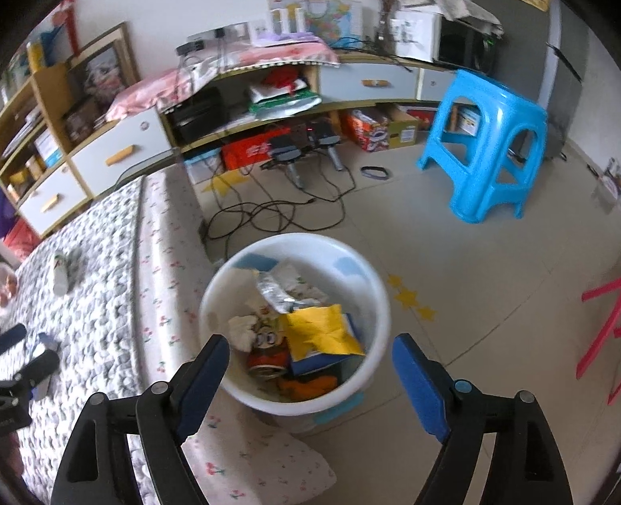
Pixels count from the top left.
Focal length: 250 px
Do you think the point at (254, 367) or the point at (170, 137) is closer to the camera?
the point at (254, 367)
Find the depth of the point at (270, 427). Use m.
about 0.284 m
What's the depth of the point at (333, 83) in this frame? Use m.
about 0.755 m
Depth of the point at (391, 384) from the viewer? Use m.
about 0.439 m
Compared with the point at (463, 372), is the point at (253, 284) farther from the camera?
no
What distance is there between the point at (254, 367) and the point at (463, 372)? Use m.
about 0.467 m
